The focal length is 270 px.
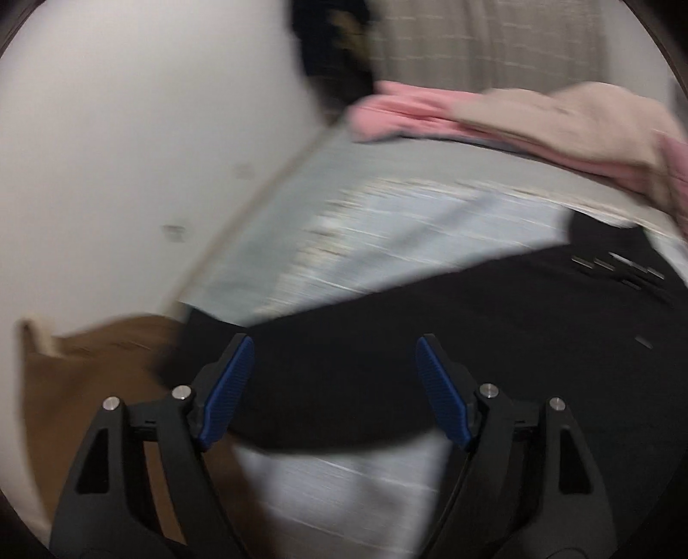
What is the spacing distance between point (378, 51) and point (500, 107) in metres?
1.425

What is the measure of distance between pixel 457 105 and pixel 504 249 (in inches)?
23.13

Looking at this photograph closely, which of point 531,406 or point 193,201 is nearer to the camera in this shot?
point 531,406

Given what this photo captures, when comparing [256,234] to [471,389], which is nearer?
[471,389]

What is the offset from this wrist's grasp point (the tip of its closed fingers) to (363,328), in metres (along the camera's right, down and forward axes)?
(0.032, 0.024, 0.159)

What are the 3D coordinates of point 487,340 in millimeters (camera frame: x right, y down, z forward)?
(164, 70, 244)

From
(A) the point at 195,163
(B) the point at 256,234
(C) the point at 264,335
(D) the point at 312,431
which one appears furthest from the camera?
(A) the point at 195,163

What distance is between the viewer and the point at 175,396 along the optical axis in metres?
0.069

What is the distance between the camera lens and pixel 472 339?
0.249 metres

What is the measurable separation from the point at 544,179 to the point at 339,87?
1549 millimetres

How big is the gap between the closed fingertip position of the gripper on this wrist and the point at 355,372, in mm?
138

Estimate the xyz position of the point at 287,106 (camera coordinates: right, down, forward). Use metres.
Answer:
(-0.277, -0.987, 1.311)

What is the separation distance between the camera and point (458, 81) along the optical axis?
1.387m

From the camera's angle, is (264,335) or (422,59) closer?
(264,335)

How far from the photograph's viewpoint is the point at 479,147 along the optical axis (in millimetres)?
621

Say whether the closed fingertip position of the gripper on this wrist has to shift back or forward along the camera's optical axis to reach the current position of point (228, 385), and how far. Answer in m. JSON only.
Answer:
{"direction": "back", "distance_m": 0.046}

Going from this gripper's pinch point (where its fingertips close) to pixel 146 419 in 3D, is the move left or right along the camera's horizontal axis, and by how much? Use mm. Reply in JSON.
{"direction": "left", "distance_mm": 60}

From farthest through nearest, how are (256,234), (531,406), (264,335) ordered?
(256,234)
(264,335)
(531,406)

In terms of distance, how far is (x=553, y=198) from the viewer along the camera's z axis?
40.4cm

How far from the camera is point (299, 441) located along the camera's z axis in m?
0.212

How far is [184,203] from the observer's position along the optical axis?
883mm

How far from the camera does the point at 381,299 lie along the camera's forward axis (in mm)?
314

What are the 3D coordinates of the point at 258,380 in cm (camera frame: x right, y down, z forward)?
(-8.3, 11.5, 26.6)

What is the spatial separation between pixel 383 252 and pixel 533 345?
0.239 m

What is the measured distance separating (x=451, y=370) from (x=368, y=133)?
2.563ft

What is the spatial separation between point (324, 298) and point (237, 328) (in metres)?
0.121

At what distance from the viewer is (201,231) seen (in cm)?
98.4
